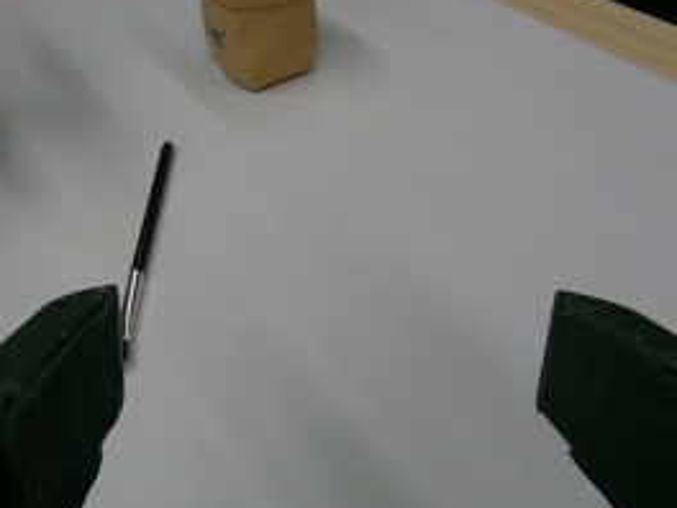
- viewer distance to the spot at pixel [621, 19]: 0.413 metres
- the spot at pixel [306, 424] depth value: 0.230 metres
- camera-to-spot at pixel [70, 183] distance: 0.325 metres
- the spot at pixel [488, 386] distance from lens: 0.240 metres
